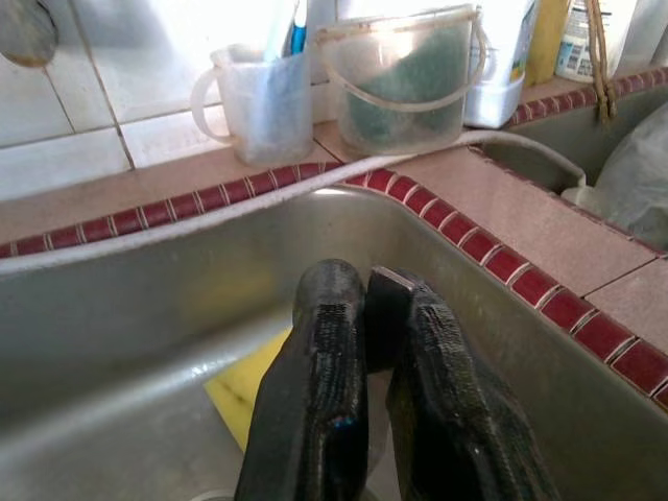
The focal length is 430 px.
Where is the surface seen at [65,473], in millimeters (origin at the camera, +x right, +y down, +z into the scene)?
(-197, 165, 304)

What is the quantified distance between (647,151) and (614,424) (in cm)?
38.1

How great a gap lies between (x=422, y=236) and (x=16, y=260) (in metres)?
0.25

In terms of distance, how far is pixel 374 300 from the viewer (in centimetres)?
9.0

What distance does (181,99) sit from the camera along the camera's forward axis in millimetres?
331

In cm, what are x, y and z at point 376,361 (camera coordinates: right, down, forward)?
(0.9, 2.4, 8.9)

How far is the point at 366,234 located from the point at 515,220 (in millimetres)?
110

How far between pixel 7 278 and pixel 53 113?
123mm

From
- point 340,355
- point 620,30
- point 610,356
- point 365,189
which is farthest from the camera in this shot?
point 620,30

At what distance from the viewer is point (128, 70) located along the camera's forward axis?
0.999 ft

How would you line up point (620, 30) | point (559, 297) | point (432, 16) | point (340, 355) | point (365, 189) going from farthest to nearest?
point (620, 30), point (365, 189), point (432, 16), point (559, 297), point (340, 355)

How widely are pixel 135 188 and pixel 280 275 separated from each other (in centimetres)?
12.9

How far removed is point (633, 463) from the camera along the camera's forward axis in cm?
18.7

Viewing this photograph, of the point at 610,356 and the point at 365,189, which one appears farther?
the point at 365,189

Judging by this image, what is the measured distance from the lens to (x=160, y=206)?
29.3cm

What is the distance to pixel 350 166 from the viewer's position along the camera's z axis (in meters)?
0.32

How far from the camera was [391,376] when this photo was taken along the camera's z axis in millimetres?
84

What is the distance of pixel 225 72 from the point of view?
29.2 cm

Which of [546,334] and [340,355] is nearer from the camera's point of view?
[340,355]

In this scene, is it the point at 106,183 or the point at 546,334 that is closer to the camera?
the point at 546,334

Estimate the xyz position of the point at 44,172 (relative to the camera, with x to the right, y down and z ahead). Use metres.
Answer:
(-0.217, -0.056, 0.310)

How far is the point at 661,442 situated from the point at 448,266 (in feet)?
0.44

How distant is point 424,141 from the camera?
31.5cm
